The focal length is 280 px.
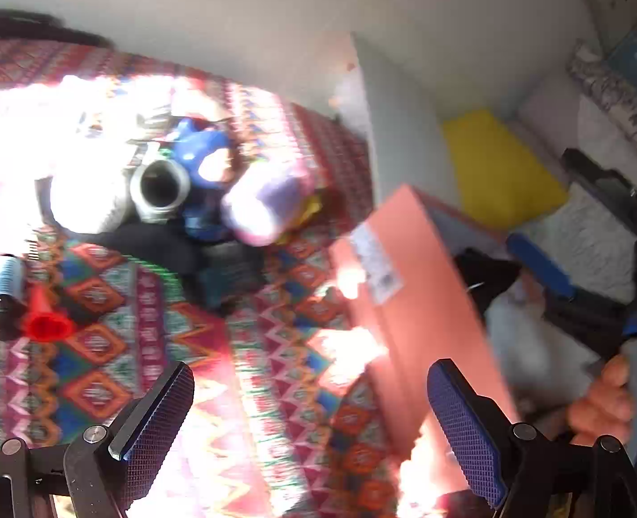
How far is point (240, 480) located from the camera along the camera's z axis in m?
0.17

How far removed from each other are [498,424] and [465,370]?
164mm

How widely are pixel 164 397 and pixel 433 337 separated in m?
0.23

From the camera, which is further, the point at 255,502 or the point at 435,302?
the point at 435,302

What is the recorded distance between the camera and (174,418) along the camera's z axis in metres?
0.08

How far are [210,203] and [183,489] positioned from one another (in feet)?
0.80

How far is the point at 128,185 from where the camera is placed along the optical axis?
0.667 feet

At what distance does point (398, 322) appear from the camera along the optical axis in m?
0.27

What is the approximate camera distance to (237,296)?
25.5 centimetres

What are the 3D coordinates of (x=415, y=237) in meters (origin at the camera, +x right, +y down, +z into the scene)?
(0.095, -0.021, 0.267)

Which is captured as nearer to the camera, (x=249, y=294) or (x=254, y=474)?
(x=254, y=474)

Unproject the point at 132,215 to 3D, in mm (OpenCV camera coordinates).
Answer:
(-161, -39, 209)

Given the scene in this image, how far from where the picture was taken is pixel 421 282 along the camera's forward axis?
0.26 metres

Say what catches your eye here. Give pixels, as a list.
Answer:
- patterned tablecloth (104,370)

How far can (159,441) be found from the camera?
0.07 m

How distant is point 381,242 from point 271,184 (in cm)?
13.0

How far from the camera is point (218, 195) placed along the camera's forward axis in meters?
0.26

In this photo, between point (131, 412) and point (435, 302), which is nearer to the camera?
point (131, 412)
